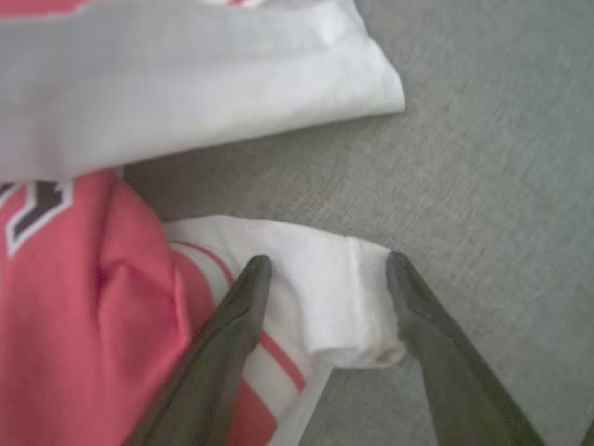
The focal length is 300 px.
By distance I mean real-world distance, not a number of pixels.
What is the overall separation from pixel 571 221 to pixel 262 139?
130mm

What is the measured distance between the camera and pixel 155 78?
8.8cm

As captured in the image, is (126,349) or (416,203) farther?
(416,203)

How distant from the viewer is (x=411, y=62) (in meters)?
0.129

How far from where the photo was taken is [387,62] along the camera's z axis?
0.117 metres

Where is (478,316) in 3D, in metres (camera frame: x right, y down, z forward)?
(0.068, 0.035, 0.105)

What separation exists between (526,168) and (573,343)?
72 millimetres

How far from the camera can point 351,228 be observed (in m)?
0.113

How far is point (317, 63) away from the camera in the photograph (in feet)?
0.355

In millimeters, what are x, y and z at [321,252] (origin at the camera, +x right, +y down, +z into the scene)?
(8, 10, 102)

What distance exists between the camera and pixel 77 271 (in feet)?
0.233

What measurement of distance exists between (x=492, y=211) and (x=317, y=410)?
9.9 centimetres

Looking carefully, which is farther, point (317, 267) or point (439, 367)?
point (317, 267)

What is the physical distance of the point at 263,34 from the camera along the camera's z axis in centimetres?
10.3

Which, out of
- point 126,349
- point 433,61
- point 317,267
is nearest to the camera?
point 126,349

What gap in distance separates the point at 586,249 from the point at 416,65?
0.345 feet

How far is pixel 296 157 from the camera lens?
0.400 feet
